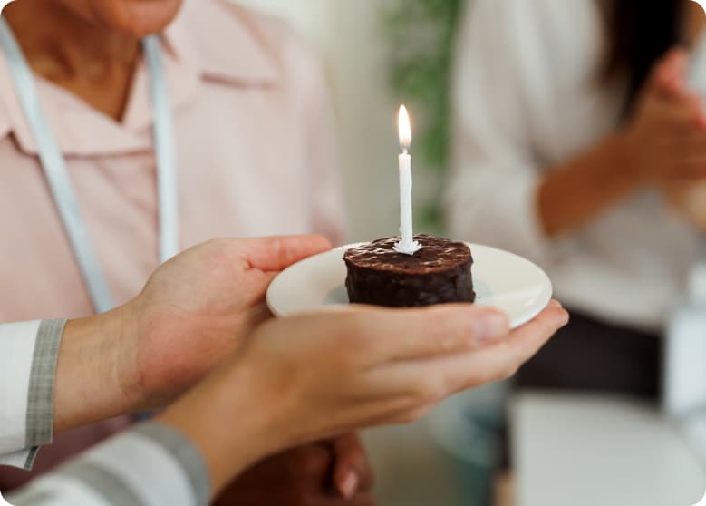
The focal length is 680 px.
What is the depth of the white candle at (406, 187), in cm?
38.6
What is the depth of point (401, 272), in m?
0.404
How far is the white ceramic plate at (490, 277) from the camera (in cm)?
42.2
